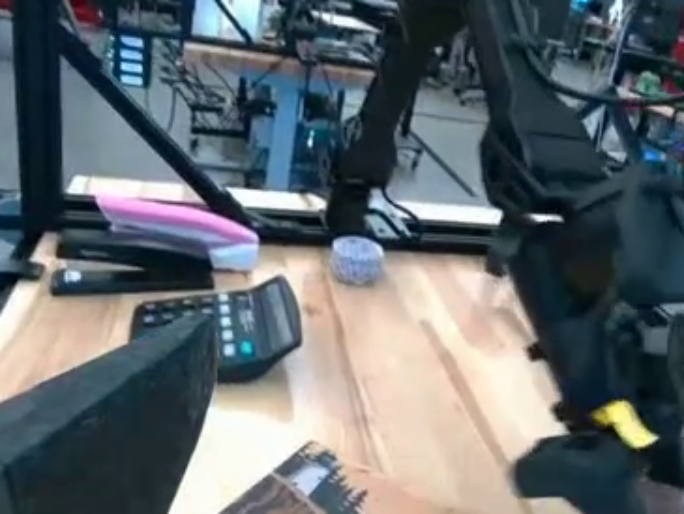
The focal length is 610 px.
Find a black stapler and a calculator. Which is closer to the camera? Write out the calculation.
Black stapler: at (175, 265), depth ≈ 64.2 cm
Calculator: at (257, 312), depth ≈ 56.8 cm
Compare the depths: 56.8 < 64.2
Closer to the camera: calculator
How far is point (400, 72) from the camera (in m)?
0.650
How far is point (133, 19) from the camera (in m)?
2.172
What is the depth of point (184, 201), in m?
0.817
